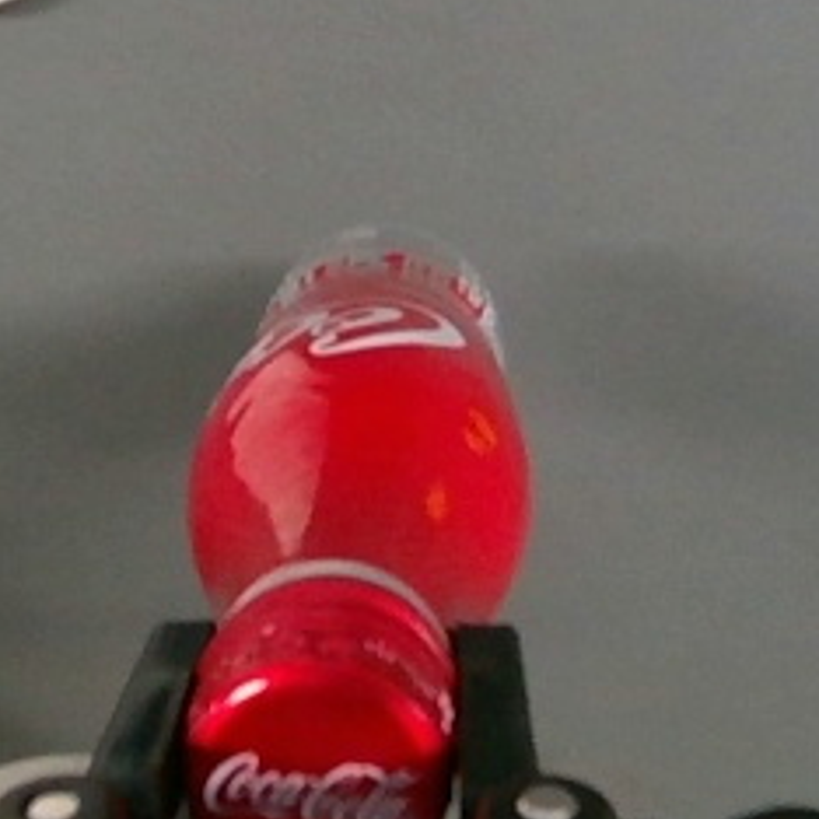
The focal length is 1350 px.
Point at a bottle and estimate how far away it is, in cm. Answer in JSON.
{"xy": [358, 467], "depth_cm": 17.8}
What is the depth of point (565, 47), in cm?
40.5
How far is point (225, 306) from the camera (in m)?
0.42
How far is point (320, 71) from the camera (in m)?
0.41
